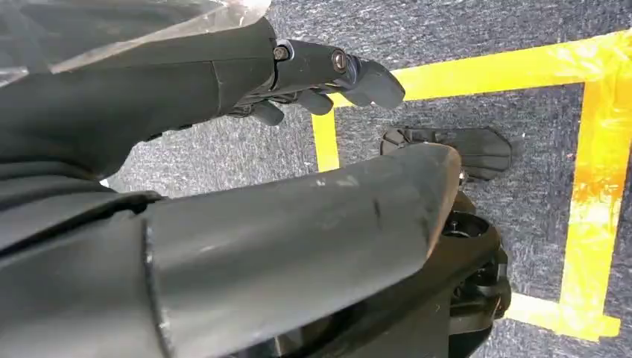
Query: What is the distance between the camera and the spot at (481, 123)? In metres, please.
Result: About 0.624 meters.
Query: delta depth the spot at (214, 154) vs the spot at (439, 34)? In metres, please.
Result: That's about 0.473 meters.
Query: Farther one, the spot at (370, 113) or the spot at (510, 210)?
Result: Probably the spot at (370, 113).
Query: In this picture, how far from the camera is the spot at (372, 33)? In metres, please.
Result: Estimated at 0.692 meters.
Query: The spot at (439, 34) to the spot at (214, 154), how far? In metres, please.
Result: Close to 0.790 meters.
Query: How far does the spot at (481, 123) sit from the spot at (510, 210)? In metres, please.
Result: My estimate is 0.186 meters.
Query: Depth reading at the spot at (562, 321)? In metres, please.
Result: Close to 0.646 meters.
